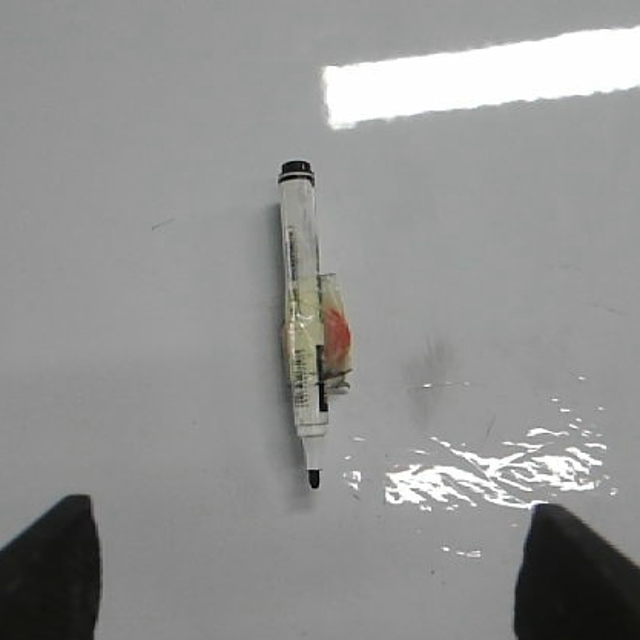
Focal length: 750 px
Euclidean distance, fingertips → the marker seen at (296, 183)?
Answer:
Around 22.2 cm to the marker seen at (296, 183).
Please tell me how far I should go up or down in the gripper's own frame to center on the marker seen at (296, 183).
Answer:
The gripper should go 2.2 cm up.
